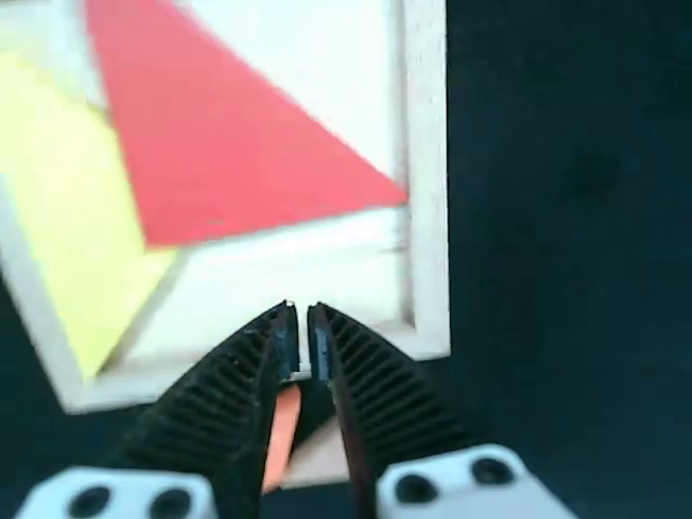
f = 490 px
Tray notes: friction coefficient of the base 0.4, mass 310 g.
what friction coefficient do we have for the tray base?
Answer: The tray base's friction coefficient is listed as 0.4.
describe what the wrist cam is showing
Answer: A blurry view of two black ribbed gripper fingers over a pale, light-rimmed tray holding flat red and yellow pieces, with a dark surface around it and an orange item partly visible near the fingers.
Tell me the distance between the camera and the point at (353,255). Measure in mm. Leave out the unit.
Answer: 146
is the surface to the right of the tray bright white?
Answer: No, the surface to the right of the tray is very dark, close to black.
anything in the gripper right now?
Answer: Nothing that I can see
